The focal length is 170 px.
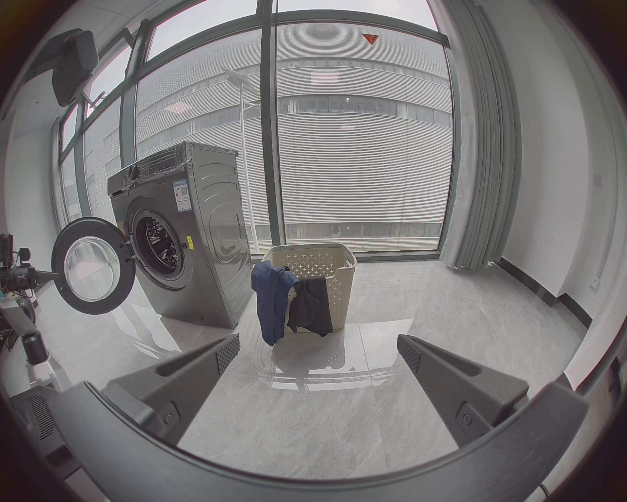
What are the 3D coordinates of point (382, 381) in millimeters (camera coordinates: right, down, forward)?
(256, 489, 506)

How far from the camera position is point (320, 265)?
0.87 metres

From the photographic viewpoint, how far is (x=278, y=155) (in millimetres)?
1106

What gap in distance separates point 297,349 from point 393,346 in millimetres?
421

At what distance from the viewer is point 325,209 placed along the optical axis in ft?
4.23

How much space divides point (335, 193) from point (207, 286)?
3.377 feet

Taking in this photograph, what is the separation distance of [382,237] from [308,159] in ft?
2.83

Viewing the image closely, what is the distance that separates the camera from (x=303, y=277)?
0.61 metres

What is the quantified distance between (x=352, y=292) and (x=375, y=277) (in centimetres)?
25.2

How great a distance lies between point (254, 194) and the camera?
47.82 inches

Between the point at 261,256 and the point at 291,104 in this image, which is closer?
the point at 291,104

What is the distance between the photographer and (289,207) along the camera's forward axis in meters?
1.28

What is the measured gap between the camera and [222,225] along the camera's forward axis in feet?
2.25

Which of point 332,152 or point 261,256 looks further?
point 261,256

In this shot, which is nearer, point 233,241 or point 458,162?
point 233,241

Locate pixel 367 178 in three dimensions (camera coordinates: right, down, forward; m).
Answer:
(0.403, -0.541, 1.179)

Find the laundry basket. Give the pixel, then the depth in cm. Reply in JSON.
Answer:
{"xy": [342, 282], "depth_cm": 63.9}

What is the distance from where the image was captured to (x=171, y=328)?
0.72m
